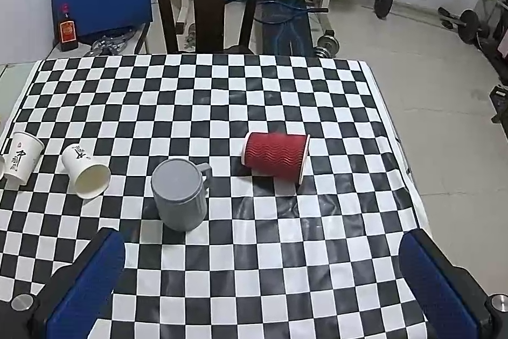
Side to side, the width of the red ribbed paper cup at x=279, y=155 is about 3 inches.
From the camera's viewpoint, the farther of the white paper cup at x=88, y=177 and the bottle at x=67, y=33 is the bottle.
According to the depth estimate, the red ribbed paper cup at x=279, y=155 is 22 inches from the camera.
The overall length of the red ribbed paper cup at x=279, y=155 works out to 4 inches.
